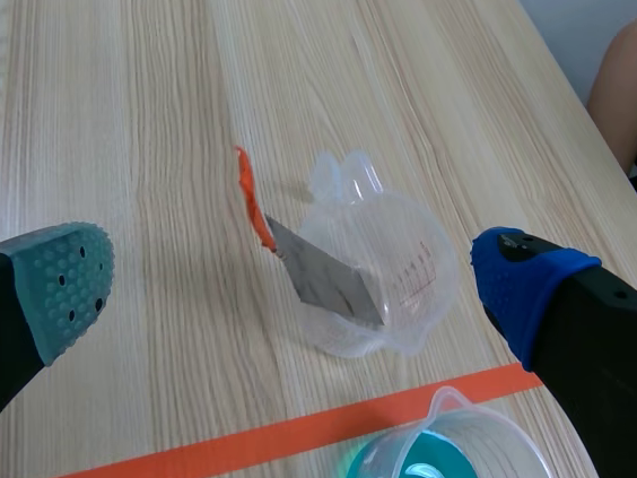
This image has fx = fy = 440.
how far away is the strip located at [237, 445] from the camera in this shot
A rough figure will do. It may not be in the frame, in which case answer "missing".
269 mm
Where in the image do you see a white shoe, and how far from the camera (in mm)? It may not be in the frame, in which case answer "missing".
missing
